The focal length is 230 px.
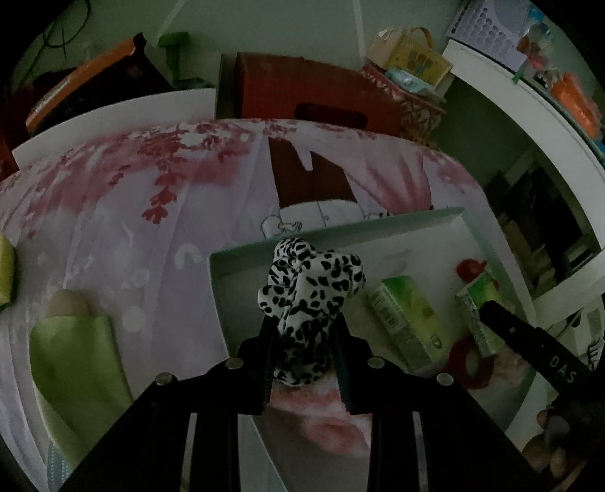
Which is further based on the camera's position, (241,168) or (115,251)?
(241,168)

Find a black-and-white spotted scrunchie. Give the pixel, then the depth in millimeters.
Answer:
(310,299), 100 millimeters

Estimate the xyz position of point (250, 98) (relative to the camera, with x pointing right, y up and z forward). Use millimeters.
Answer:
(-80, 253, 295)

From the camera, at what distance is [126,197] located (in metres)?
0.16

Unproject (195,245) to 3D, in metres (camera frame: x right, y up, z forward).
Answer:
(-0.080, 0.012, 0.161)

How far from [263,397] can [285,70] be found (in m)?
0.46

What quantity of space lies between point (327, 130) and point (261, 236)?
0.21m

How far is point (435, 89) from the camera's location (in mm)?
461

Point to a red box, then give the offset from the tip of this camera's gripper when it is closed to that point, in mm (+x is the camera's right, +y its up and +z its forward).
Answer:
(310, 95), offset (15, 313, 190)

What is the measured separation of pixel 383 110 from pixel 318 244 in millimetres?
385

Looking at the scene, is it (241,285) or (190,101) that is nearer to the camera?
(241,285)

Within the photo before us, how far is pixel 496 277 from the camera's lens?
21.0cm

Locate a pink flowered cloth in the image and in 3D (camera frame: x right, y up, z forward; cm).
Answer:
(151, 235), at (-11.8, 2.0, 15.5)

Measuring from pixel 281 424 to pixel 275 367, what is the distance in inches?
2.03

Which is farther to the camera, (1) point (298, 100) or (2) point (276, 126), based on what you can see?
(1) point (298, 100)

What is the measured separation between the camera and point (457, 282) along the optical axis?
205 millimetres

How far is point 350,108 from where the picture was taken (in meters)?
0.36

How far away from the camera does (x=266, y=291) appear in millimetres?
112

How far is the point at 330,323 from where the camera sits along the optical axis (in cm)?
10.3

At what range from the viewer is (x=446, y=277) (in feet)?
0.67

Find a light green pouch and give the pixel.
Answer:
(76, 360)
